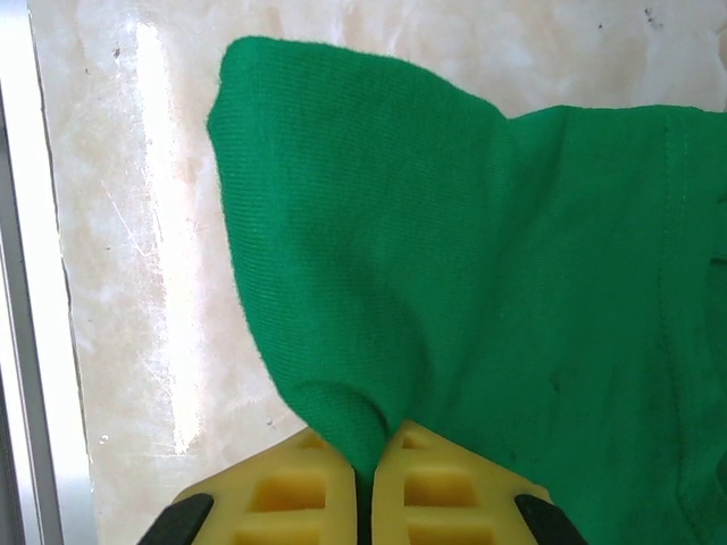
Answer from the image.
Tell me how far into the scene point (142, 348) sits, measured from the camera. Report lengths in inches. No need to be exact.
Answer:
Depth: 7 inches.
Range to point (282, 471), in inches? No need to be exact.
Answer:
I'd say 3 inches.
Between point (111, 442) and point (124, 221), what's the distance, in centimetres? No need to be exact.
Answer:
It's about 9 centimetres.
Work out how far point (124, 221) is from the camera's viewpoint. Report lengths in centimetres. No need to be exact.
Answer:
That's 17 centimetres.
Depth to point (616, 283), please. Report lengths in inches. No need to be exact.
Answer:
Roughly 7 inches.
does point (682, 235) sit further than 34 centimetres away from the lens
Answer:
No
